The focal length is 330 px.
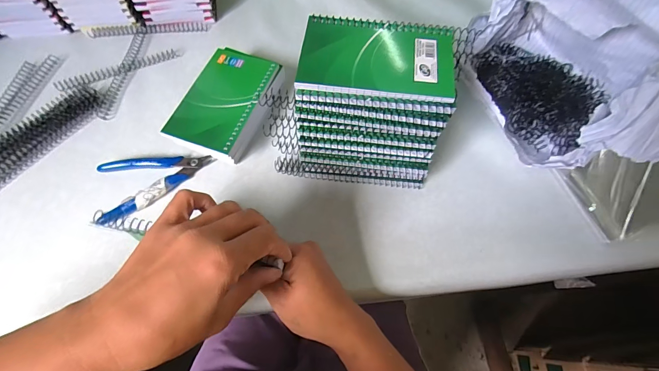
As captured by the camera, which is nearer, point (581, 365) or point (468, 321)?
point (581, 365)

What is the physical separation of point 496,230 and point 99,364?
0.346 meters

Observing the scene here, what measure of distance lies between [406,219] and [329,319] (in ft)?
0.448

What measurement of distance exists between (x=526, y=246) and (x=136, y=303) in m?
0.347

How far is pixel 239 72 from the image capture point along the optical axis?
385 mm

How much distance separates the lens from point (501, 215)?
0.355 metres

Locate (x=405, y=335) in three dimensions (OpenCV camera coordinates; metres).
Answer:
(0.110, 0.218, 0.478)

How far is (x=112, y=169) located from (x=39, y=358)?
9.63 inches

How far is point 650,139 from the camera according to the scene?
0.303 m

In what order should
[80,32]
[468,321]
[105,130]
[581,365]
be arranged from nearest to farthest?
[105,130] → [80,32] → [581,365] → [468,321]

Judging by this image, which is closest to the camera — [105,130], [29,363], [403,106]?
[29,363]

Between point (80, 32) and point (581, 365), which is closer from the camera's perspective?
point (80, 32)

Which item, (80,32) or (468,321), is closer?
(80,32)

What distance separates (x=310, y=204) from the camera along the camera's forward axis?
14.19 inches

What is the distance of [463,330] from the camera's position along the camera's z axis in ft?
3.453

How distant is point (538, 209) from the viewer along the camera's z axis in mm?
356

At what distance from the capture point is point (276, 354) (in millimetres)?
449

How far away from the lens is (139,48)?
44.7 centimetres

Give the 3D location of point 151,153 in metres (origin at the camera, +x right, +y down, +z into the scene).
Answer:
(-0.209, -0.038, 0.386)

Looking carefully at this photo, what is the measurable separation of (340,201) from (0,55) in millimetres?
510

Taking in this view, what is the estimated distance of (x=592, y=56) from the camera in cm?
39.2

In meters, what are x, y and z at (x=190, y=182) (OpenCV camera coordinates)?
(-0.155, -0.004, 0.368)

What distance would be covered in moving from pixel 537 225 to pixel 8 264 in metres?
0.544
